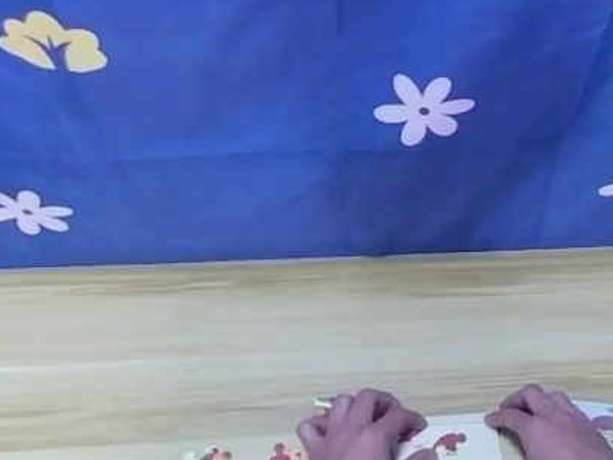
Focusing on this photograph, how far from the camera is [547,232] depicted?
2.561 feet

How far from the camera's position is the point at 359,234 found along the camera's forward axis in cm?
78.3

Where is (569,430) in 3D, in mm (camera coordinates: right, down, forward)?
(216, 184, 576)

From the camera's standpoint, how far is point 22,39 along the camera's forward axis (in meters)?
0.55

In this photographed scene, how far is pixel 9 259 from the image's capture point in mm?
806

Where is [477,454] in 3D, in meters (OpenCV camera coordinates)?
(0.155, 0.225, 0.649)

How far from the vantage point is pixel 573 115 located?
624 mm

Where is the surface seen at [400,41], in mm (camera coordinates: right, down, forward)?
(76, -170, 569)

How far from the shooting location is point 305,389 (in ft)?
2.31

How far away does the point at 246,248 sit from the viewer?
2.612ft

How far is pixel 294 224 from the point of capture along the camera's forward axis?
755 millimetres

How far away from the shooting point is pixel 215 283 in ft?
2.65
